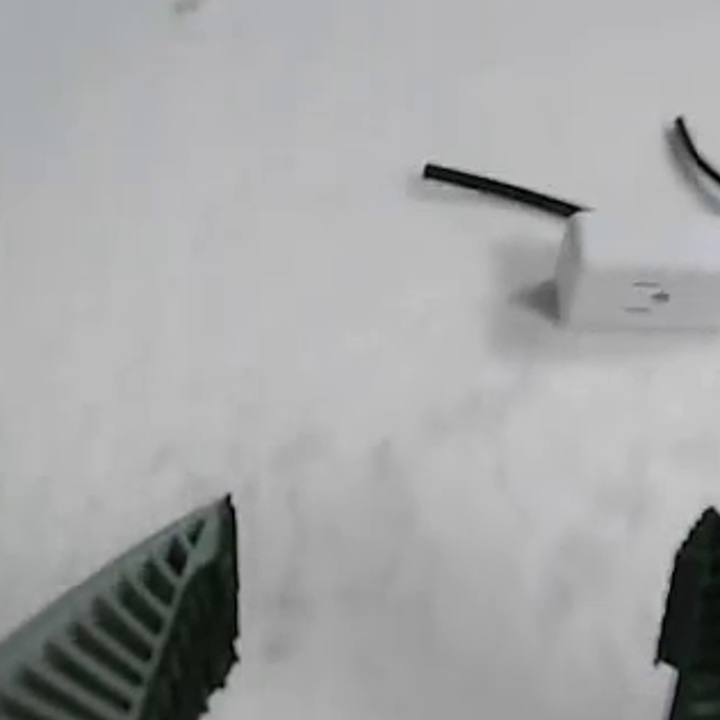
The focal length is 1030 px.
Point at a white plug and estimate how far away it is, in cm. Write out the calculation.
Location: (627, 274)
Edges: (666, 328), (670, 223)
Size in pixels = √((670 − 666)² + (328 − 223)²) = 105 px
True size ≈ 2.5 cm
Depth = focal length × true size ÷ size in pixels = 1030 × 2.5 ÷ 105 = 24.5 cm
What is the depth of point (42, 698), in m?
0.09
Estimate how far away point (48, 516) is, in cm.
22.1
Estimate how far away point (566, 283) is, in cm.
24.3
